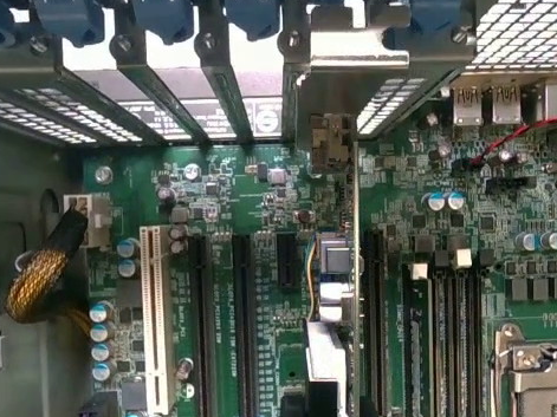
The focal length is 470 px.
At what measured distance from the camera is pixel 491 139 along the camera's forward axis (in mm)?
225

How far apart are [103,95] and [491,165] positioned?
17.5 cm

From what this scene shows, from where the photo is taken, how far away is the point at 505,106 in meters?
0.21

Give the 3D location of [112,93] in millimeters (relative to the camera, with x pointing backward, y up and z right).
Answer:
(-141, 34, -49)

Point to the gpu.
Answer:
[324, 356]

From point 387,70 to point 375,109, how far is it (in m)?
0.05

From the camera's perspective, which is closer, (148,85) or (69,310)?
(148,85)

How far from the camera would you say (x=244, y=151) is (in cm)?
22.5

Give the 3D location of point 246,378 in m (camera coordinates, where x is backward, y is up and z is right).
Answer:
(-0.217, -0.081, -0.015)

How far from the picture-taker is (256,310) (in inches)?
8.72

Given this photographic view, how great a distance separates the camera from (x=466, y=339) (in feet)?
0.72

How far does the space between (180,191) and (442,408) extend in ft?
0.54

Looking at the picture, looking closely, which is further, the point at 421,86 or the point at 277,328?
the point at 277,328

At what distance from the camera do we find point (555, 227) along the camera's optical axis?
22.3 cm

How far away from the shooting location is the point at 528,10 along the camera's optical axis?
135mm

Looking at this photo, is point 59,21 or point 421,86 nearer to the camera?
point 59,21

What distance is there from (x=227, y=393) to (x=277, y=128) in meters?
0.13

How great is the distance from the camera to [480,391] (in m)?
0.22
